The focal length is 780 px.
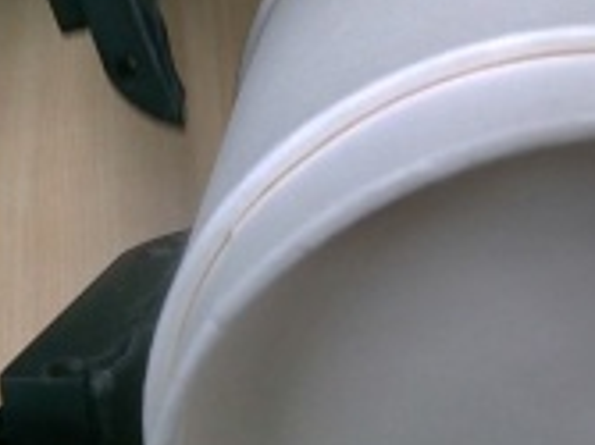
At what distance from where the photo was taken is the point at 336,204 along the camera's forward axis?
0.165ft

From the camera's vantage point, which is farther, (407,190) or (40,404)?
(40,404)

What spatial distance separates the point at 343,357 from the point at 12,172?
0.23 m

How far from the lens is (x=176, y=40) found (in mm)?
281

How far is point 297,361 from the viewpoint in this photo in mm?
65

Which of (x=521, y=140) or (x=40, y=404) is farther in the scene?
(x=40, y=404)

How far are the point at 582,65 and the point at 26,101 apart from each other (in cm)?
26.4

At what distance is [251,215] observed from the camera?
0.06 metres

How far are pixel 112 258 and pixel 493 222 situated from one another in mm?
200

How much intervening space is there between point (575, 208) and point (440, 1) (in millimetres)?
21

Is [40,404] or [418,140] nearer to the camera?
[418,140]

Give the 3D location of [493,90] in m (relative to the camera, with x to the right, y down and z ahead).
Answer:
(0.013, -0.009, 0.051)

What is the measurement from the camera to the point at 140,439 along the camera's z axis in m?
0.07

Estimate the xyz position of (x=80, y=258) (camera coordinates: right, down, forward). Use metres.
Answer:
(-0.064, 0.011, 0.250)

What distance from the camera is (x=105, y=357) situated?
0.07 m

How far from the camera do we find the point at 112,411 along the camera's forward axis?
7.2 centimetres

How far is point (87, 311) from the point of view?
8.2 centimetres

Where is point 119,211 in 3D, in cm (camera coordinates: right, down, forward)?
(-5.4, -0.3, 25.4)

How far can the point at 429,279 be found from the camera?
62 millimetres

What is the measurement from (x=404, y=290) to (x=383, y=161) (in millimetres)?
16
